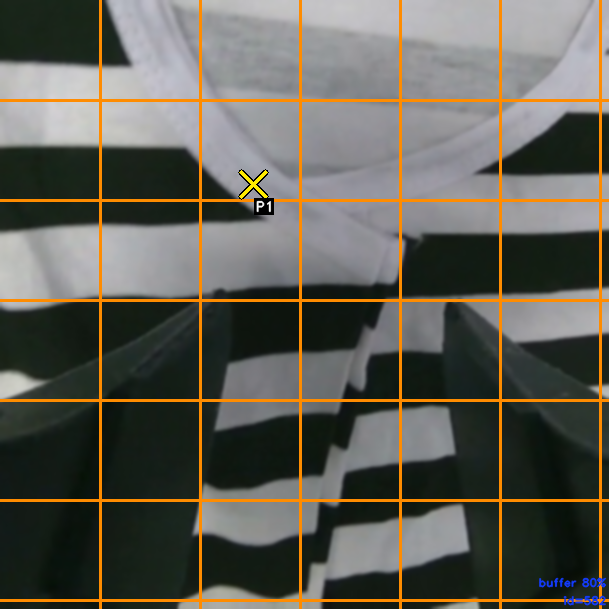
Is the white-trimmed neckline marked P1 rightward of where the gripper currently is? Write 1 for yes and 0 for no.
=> 0
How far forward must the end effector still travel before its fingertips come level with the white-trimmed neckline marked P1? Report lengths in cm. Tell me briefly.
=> Approx. 3.8 centimeters.
